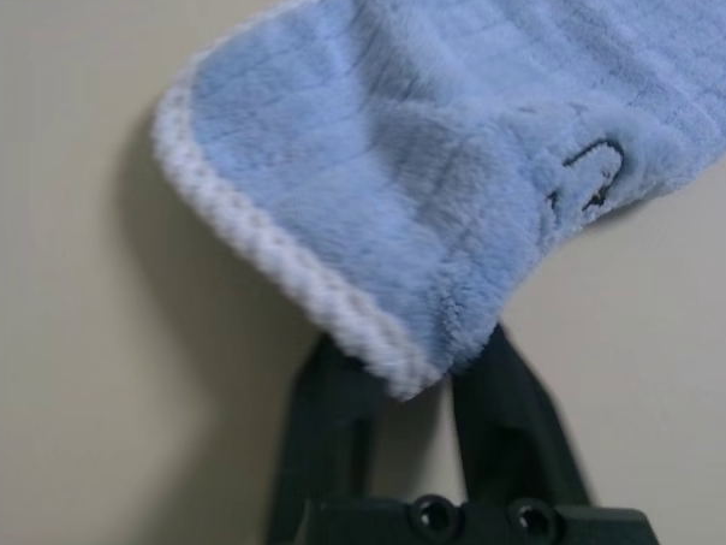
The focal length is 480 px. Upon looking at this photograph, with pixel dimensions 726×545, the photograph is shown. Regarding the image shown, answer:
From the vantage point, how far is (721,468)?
13.1 cm

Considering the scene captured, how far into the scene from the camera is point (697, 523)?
0.12 m

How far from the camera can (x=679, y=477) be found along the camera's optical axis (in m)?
0.13

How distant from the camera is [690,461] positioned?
13.1cm

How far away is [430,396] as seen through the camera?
12.9 cm

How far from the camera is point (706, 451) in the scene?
0.13m

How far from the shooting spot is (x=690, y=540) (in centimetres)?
12.4

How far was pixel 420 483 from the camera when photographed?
12.2cm

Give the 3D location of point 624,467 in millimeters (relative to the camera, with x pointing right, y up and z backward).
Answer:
(72, -54, -128)

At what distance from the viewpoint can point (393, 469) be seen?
123mm

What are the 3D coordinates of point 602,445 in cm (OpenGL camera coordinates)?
(6.7, -4.8, -13.0)

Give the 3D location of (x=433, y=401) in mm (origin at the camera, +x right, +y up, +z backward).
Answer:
(19, -35, -129)
